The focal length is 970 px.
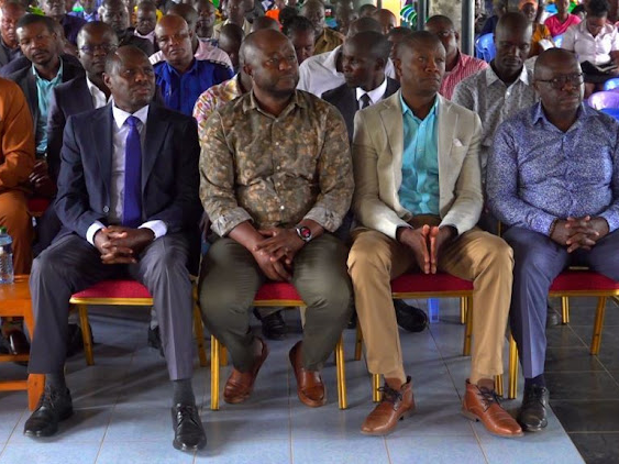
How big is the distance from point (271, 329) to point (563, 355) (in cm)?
137

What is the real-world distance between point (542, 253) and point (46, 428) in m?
1.96

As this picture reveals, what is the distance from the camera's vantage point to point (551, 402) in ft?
12.5

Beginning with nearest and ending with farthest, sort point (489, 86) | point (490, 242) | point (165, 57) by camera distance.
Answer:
1. point (490, 242)
2. point (489, 86)
3. point (165, 57)

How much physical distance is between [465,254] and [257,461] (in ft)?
3.60

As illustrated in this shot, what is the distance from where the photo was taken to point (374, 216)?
3.93 meters

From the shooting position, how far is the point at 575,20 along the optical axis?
36.6 ft

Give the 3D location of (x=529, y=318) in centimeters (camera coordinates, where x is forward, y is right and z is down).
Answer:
(362, 82, 32)

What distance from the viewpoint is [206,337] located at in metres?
4.71

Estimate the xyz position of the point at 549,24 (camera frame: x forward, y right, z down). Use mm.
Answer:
(11156, 2770, -2397)

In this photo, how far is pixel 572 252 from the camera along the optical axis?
383 cm

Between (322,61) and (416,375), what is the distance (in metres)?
2.13

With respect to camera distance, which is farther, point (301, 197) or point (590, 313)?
point (590, 313)

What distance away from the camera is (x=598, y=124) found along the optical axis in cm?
395

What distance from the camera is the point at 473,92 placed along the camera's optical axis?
182 inches

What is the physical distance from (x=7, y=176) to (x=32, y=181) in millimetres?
305

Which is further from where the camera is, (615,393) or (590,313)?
(590,313)

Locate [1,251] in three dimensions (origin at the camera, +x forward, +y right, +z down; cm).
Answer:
(410, -128, 8)

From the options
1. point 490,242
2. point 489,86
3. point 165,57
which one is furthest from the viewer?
point 165,57

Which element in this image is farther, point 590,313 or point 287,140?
point 590,313

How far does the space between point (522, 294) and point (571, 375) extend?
676 millimetres

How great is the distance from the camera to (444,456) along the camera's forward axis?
3376 millimetres

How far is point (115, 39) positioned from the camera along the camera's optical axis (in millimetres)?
5091
